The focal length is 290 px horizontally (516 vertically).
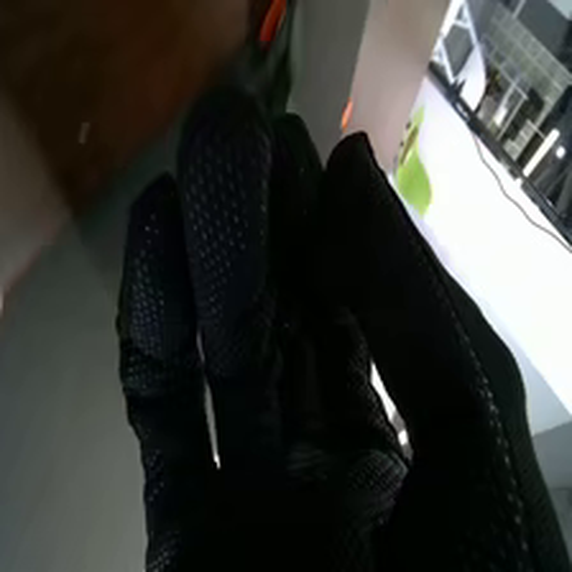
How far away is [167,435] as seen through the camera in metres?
0.09

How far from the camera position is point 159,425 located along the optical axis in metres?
0.09

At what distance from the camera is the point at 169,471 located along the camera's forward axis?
91mm

